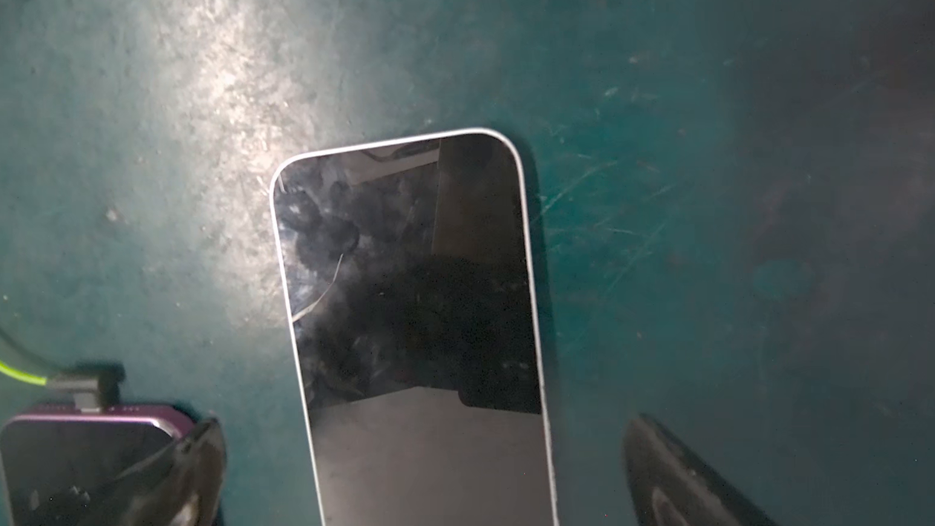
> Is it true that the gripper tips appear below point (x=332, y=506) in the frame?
no
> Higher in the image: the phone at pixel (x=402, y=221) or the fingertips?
the phone at pixel (x=402, y=221)
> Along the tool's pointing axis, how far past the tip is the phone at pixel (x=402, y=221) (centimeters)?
4.8 centimeters
